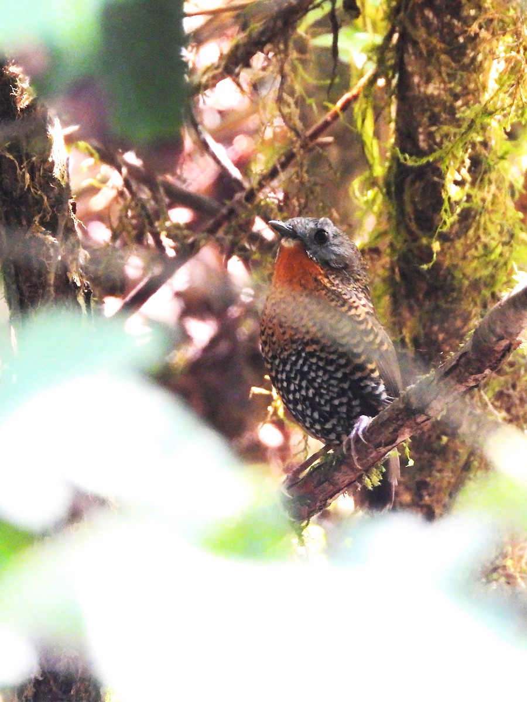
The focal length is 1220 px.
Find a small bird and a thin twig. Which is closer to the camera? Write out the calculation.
Small bird: pixel (327, 339), depth ≈ 47.3 cm
Thin twig: pixel (240, 201), depth ≈ 57.2 cm
Comparison: 47.3 < 57.2
Closer to the camera: small bird
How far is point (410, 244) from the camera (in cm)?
54.5
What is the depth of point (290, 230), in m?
0.49
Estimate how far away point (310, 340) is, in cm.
48.0
